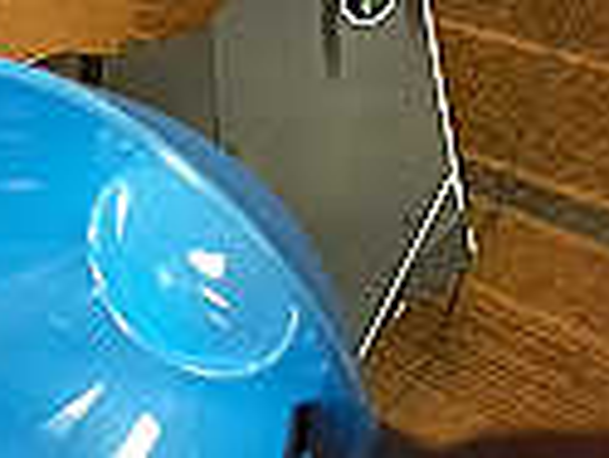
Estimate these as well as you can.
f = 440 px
Question: I want to know how far point 455,416 is from the camera. I need it in cm. Answer in a sentence.
Answer: The scene depth at point 455,416 is 68.9 cm.

Question: I want to know how far point 382,182 is from the camera. I need it in cm. Answer in a sentence.
Answer: In camera coordinates, point 382,182 has a depth of 43.0 cm.

Question: In terms of depth, which comes first from the camera: point 494,36 or the glossy blue bowl located at 99,280? Answer in a sentence.
Answer: Comparing point 494,36 and the glossy blue bowl located at 99,280, the smaller distance from the camera belongs to the glossy blue bowl located at 99,280.

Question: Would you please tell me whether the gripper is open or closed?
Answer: That can't be clearly seen here.

Question: Tell me the distance from the camera to point 304,280. I need it in cm. Answer in a sentence.
Answer: The estimated depth of point 304,280 from the camera is 10.4 cm.

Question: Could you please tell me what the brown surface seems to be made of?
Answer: It looks like wood.

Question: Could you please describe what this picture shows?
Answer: A shiny blue bowl fills the left side of this blurry close-up, next to a flat grey object with white edge lines, on a brown surface that looks like wood.

